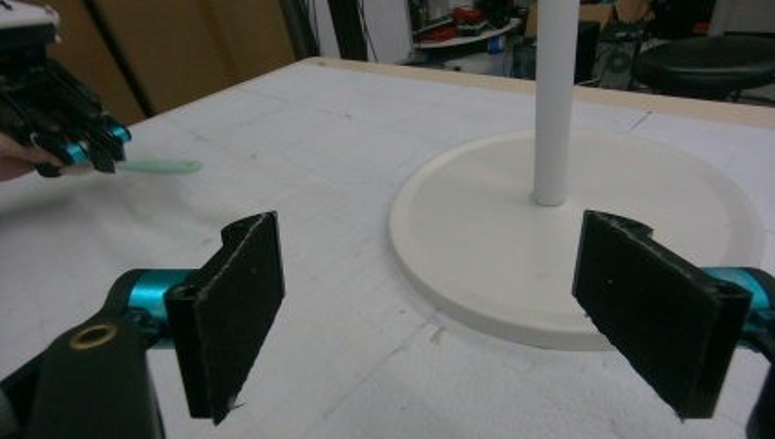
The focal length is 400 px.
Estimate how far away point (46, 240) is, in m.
0.356
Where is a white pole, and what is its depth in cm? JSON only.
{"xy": [552, 101], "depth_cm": 20.9}
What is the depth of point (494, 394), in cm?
16.7
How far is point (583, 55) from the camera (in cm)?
156.7
